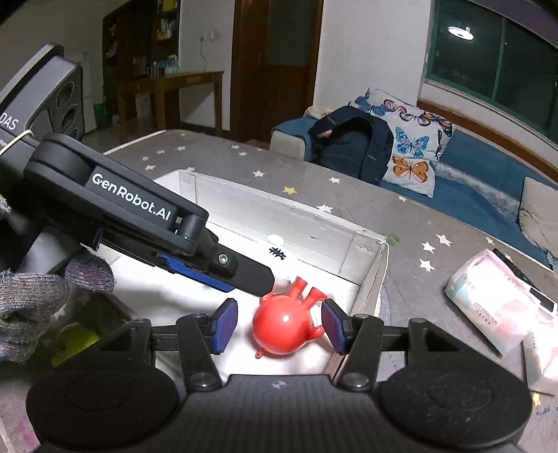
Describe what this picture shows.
A black gripper reaches into a white box holding a round red object, on a grey surface with a star pattern, with a blue bench and cushions in the background.
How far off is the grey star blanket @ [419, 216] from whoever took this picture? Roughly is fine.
42 centimetres
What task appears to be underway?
Picking up or placing an object in a box
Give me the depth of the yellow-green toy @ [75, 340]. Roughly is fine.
15 centimetres
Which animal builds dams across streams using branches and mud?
A beaver
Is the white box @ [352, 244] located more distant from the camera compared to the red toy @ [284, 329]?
yes
